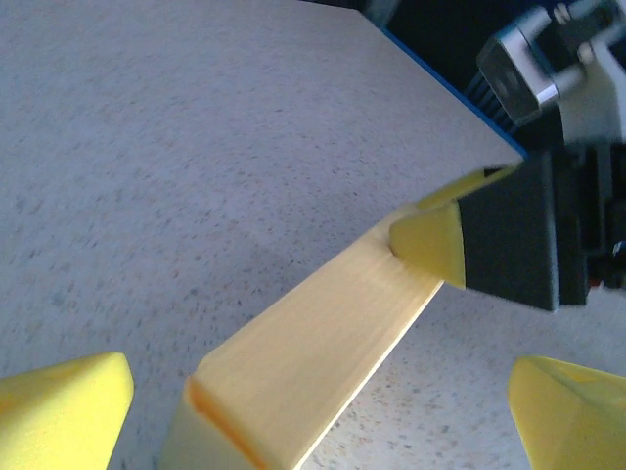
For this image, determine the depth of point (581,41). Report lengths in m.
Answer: 0.161 m
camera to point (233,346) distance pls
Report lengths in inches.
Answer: 4.7 in
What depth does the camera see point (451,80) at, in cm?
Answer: 72.1 cm
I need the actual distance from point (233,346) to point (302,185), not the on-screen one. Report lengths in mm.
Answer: 240 mm
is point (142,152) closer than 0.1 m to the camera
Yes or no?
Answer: no
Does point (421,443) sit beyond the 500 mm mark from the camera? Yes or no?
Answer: no
